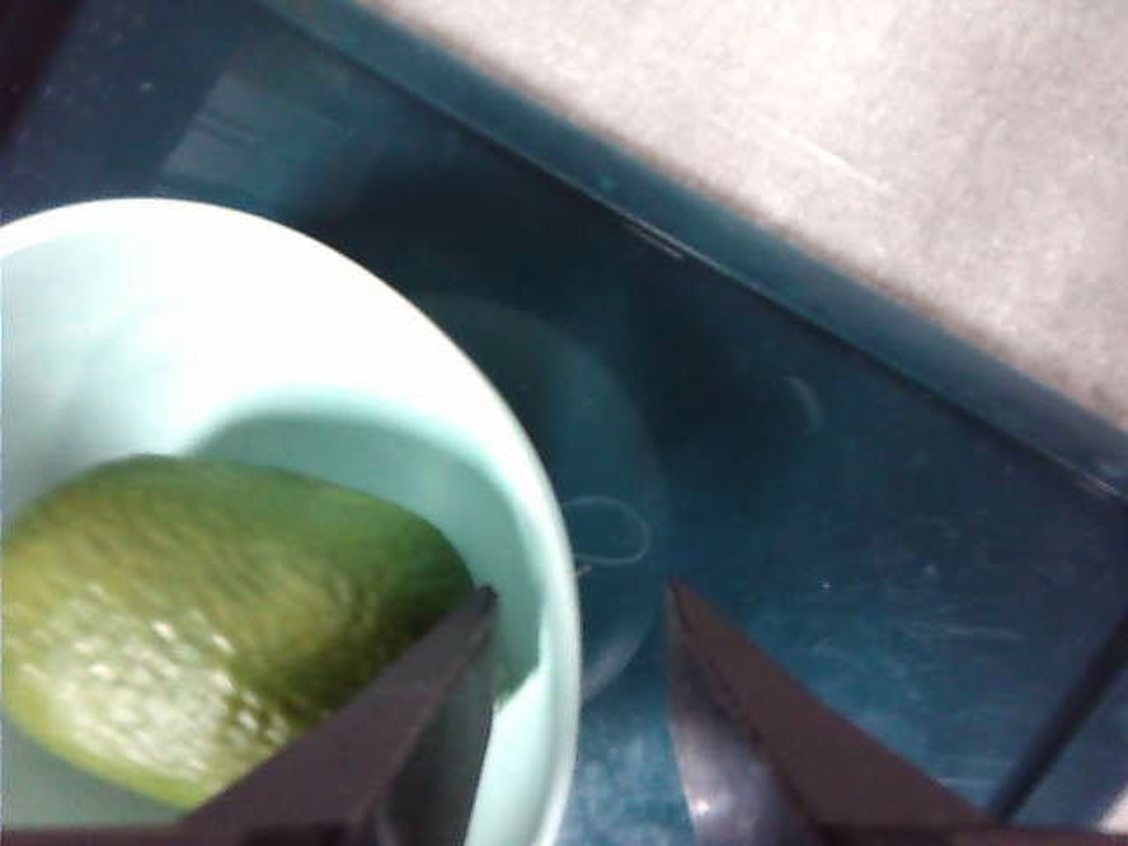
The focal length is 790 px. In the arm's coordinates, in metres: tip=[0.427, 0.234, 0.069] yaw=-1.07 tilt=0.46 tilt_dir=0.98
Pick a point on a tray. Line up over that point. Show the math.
Tray: pixel (794, 476)
Where the gripper would land: (584, 611)
Error right in the picture ≈ 0.033 m
Error up in the picture ≈ 0.021 m
Picture right, in the arm's axes = (cos(yaw), sin(yaw)) = (cos(-1.07), sin(-1.07)) = (0.480, -0.877)
Picture up, in the arm's axes = (-sin(yaw), cos(yaw)) = (0.877, 0.480)
Move = error right * picture right + error up * picture up = 0.033 * (0.480, -0.877) + 0.021 * (0.877, 0.480) = (0.034, -0.019) m
New position = tip + move = (0.427, 0.234) + (0.034, -0.019) = (0.461, 0.215) m
Length of the move = sqrt(0.034^2 + (-0.019)^2) = 0.039 m
Lined up to begin with (within 0.02 m)? 0.039 >= 0.02, so no
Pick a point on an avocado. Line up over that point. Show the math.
Avocado: pixel (194, 617)
Where the gripper would land: (584, 611)
Error right in the picture ≈ -0.051 m
Error up in the picture ≈ 0.001 m
Picture right, in the arm's axes = (cos(yaw), sin(yaw)) = (cos(-1.07), sin(-1.07)) = (0.480, -0.877)
Picture up, in the arm's axes = (-sin(yaw), cos(yaw)) = (0.877, 0.480)
Move = error right * picture right + error up * picture up = -0.051 * (0.480, -0.877) + 0.001 * (0.877, 0.480) = (-0.024, 0.045) m
New position = tip + move = (0.427, 0.234) + (-0.024, 0.045) = (0.403, 0.279) m
Length of the move = sqrt((-0.024)^2 + 0.045^2) = 0.051 m
Lined up to begin with (within 0.02 m)? 0.051 >= 0.02, so no
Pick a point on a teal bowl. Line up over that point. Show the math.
Teal bowl: pixel (265, 337)
Where the gripper would land: (584, 611)
Error right in the picture ≈ -0.054 m
Error up in the picture ≈ 0.043 m
Picture right, in the arm's axes = (cos(yaw), sin(yaw)) = (cos(-1.07), sin(-1.07)) = (0.480, -0.877)
Picture up, in the arm's axes = (-sin(yaw), cos(yaw)) = (0.877, 0.480)
Move = error right * picture right + error up * picture up = -0.054 * (0.480, -0.877) + 0.043 * (0.877, 0.480) = (0.012, 0.068) m
New position = tip + move = (0.427, 0.234) + (0.012, 0.068) = (0.439, 0.302) m
Length of the move = sqrt(0.012^2 + 0.068^2) = 0.069 m
Lined up to begin with (within 0.02 m)? 0.069 >= 0.02, so no
